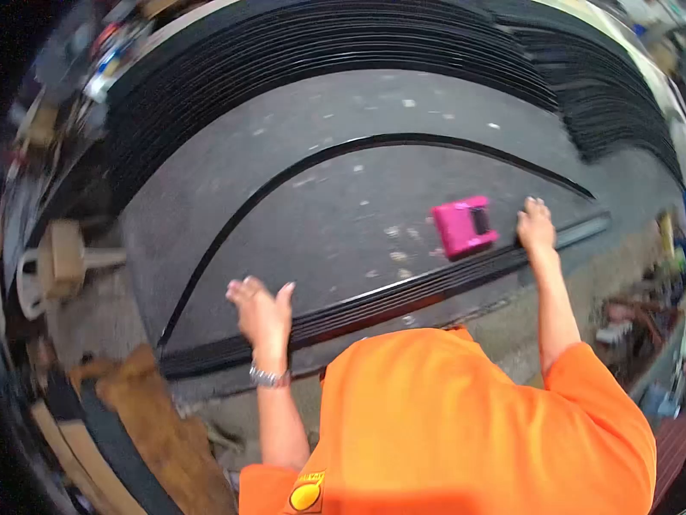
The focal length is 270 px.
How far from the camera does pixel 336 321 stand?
0.48m

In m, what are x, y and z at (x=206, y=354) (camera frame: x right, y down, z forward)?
(-0.286, 0.190, 0.461)

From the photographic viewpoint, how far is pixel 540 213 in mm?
446

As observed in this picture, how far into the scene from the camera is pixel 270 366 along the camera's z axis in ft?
1.20

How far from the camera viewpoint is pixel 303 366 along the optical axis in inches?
18.71

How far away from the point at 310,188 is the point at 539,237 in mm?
455

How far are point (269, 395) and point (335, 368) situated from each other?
142mm

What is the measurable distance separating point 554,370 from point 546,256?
218 millimetres

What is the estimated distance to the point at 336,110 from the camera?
1.614 feet

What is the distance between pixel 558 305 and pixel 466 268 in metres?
0.20

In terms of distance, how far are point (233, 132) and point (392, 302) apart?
47.9 centimetres

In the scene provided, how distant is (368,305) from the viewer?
1.594ft

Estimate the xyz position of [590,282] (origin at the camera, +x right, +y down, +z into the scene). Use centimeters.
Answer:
(175.8, 16.7, 126.6)

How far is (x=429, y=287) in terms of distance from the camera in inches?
19.05

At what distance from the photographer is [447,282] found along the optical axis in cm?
48.2

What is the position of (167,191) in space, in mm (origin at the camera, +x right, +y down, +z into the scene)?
(-384, -141, 467)

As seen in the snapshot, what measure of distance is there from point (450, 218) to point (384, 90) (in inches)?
12.43

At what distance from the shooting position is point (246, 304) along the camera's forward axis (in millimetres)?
419
